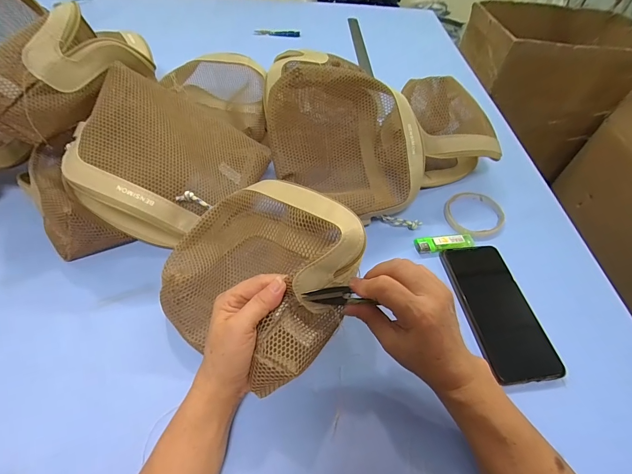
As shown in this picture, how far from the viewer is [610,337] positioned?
0.41 m

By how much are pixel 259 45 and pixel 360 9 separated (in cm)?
36.3

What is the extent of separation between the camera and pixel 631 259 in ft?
3.59

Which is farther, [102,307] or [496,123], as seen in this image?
[496,123]

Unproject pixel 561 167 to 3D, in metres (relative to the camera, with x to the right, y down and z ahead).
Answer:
(1.063, -0.299, 1.434)

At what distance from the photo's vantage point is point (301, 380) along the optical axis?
33.2 centimetres

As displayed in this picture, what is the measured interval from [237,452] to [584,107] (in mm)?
1537

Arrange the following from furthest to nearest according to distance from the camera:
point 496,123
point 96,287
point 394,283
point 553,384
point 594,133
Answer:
point 594,133, point 496,123, point 96,287, point 553,384, point 394,283

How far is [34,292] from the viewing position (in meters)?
0.38

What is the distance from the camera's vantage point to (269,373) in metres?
0.28

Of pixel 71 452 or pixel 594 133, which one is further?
pixel 594 133

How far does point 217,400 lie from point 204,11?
3.404 feet

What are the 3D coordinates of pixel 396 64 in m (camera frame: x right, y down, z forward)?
(0.220, -0.470, 0.902)

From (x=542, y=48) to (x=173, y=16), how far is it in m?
1.14

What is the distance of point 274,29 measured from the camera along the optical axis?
34.63 inches

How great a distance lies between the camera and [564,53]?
1076mm

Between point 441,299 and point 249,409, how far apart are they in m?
0.20

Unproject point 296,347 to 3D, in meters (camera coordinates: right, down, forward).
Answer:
(-0.017, 0.094, 0.278)

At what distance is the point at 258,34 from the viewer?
0.87 metres

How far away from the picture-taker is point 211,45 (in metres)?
0.85

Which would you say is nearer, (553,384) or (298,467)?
(298,467)

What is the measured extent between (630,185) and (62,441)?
4.837ft

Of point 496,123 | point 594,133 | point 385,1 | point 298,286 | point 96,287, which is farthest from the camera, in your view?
point 385,1
